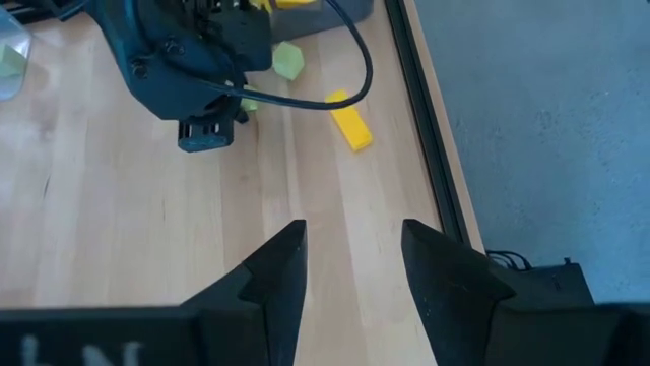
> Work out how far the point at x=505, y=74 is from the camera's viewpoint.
I'd estimate 120.1 cm.
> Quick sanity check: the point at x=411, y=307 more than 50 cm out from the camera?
no
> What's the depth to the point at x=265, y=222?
About 38.1 cm.
